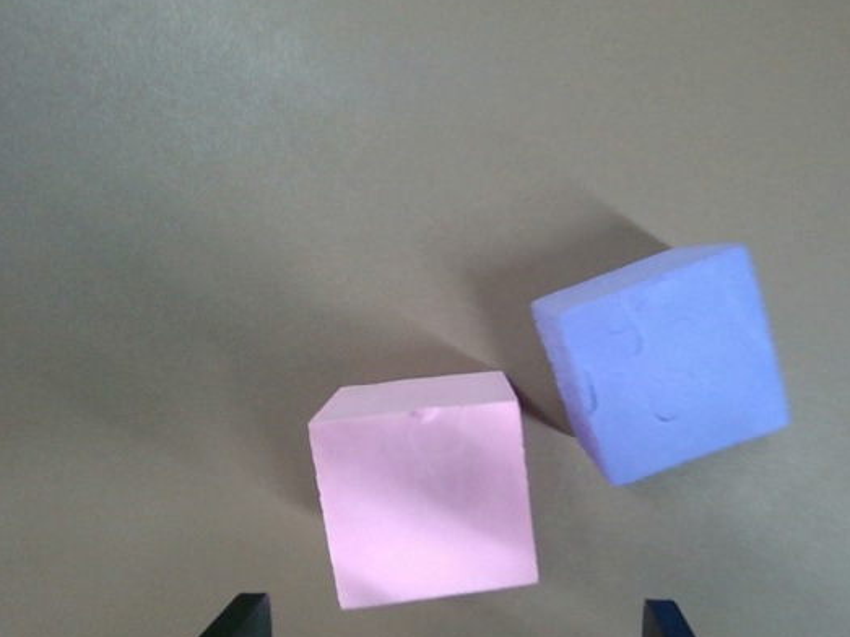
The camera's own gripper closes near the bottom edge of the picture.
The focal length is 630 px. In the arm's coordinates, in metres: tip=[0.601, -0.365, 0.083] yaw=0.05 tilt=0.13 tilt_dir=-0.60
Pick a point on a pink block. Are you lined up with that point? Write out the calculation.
Pink block: pixel (418, 459)
Spot straight below the gripper: (454, 582)
Gap right in the image ≈ -0.009 m
Gap up in the image ≈ 0.040 m
Image right, in the arm's axes = (cos(yaw), sin(yaw)) = (cos(0.05), sin(0.05)) = (0.999, 0.050)
Image up, in the arm's axes = (-sin(yaw), cos(yaw)) = (-0.050, 0.999)
Move = gap right × image right + gap up × image up = -0.009 × (0.999, 0.050) + 0.040 × (-0.050, 0.999) = (-0.011, 0.040) m
New position = tip + move = (0.601, -0.365) + (-0.011, 0.040) = (0.590, -0.325) m
Length of the move = √((-0.011)² + 0.040²) = 0.041 m
Lined up (within 0.02 m)? 0.041 ≥ 0.02, so no
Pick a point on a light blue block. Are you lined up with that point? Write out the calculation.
Light blue block: pixel (660, 348)
Spot straight below the gripper: (454, 582)
Gap right in the image ≈ 0.064 m
Gap up in the image ≈ 0.069 m
Image right, in the arm's axes = (cos(yaw), sin(yaw)) = (cos(0.05), sin(0.05)) = (0.999, 0.050)
Image up, in the arm's axes = (-sin(yaw), cos(yaw)) = (-0.050, 0.999)
Move = gap right × image right + gap up × image up = 0.064 × (0.999, 0.050) + 0.069 × (-0.050, 0.999) = (0.060, 0.072) m
New position = tip + move = (0.601, -0.365) + (0.060, 0.072) = (0.661, -0.293) m
Length of the move = √(0.060² + 0.072²) = 0.094 m
Lined up (within 0.02 m)? 0.094 ≥ 0.02, so no
